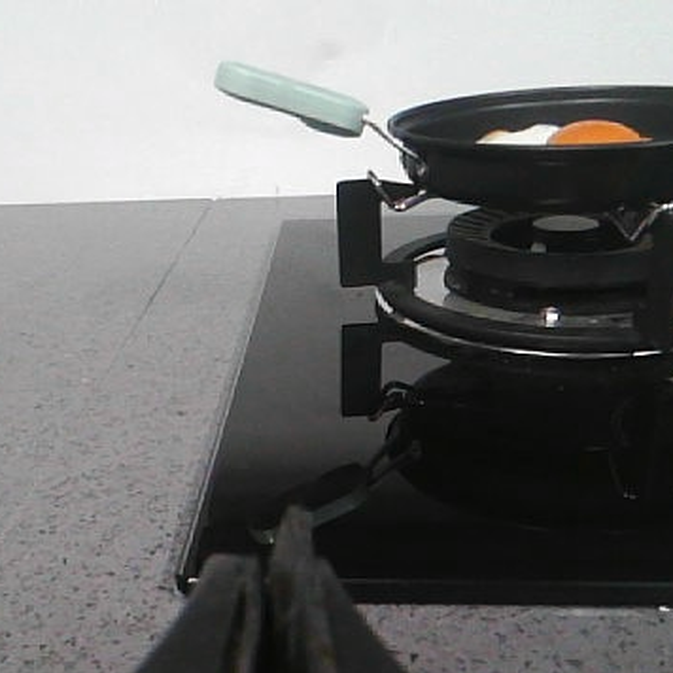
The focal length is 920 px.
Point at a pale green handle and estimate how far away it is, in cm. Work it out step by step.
Position in the image: (324, 108)
Endpoints: (217, 74), (363, 122)
Size in the image = √((363 - 217)² + (122 - 74)²) = 154 px
Actual size ≈ 6.2 cm
Depth = focal length × actual size / size in the image = 920 × 6.2 / 154 = 37.0 cm
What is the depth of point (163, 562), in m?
0.270
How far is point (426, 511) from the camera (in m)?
0.284
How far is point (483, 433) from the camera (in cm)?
32.8
